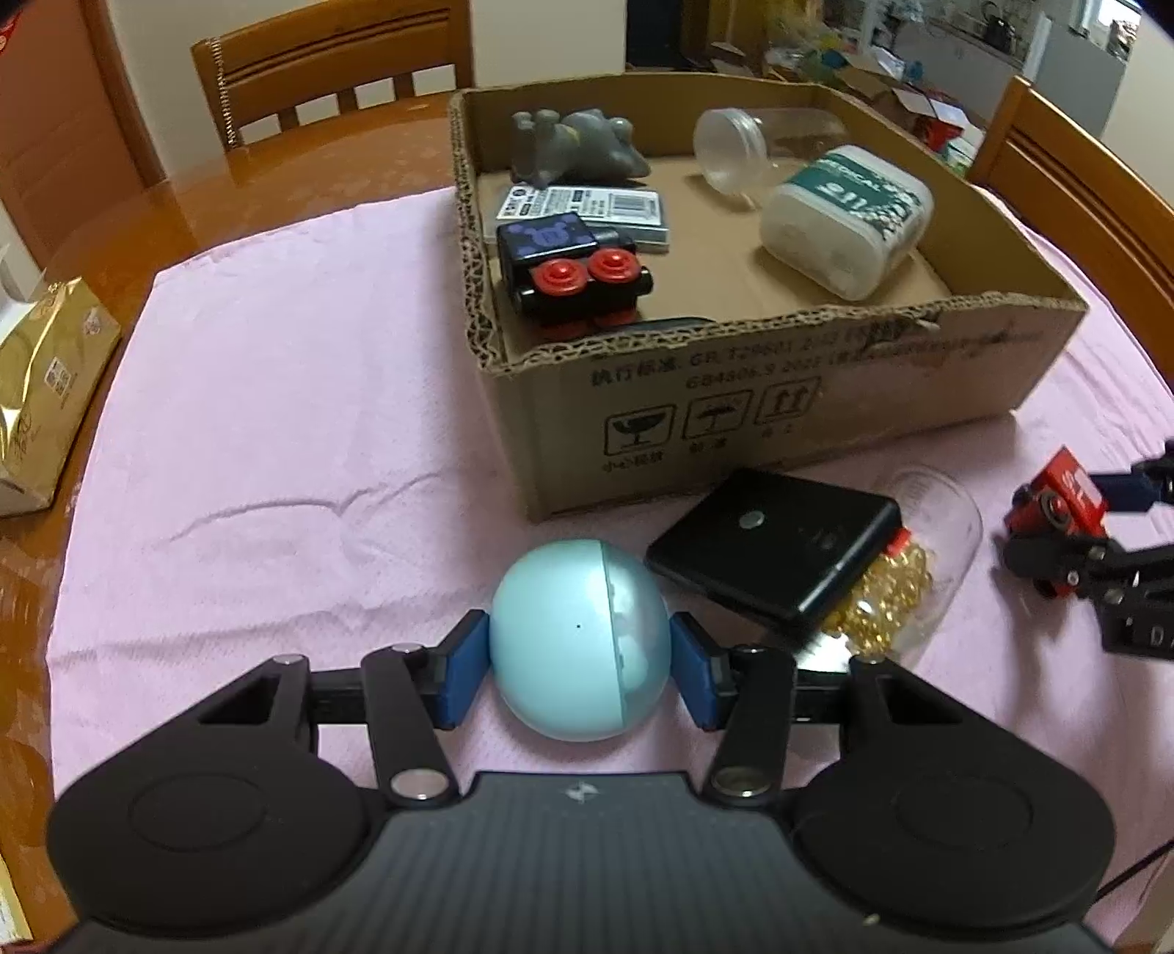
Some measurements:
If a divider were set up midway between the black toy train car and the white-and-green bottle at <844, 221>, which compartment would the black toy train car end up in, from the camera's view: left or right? Left.
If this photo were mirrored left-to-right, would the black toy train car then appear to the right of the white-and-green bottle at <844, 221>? Yes.
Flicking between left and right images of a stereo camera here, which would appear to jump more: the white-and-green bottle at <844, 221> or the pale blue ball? The pale blue ball.
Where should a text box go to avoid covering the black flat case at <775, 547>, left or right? Left.
